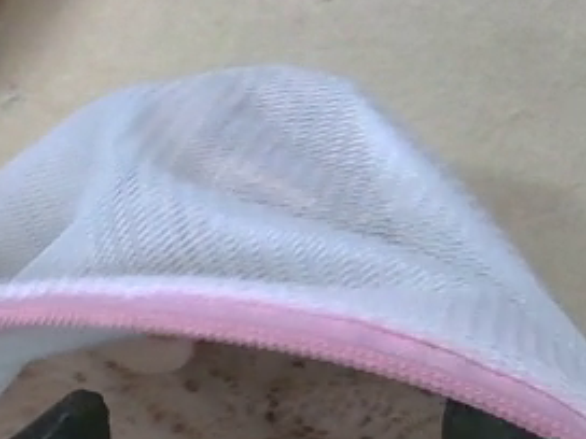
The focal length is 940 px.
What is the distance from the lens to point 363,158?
14.1 cm

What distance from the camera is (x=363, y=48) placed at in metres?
0.212

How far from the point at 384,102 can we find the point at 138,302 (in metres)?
0.111

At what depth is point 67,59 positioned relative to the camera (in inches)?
9.30

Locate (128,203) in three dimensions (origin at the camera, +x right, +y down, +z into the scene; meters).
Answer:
(-0.023, -0.002, 0.134)

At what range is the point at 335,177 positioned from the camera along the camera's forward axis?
14.0 cm

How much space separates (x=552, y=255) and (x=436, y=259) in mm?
74

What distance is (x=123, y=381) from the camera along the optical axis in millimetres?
181

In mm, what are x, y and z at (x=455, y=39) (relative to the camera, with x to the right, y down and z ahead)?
(35, -38, 205)

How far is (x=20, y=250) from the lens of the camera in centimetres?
15.2

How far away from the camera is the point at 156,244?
127 mm

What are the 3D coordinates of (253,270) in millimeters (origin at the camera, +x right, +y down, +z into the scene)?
(-5, 7, 122)

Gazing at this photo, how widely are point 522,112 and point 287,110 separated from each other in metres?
0.072

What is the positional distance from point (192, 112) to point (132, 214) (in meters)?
0.023

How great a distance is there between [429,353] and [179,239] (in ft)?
0.133

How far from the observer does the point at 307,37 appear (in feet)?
0.709

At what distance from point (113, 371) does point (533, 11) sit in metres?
0.113

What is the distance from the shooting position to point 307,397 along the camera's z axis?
180 millimetres
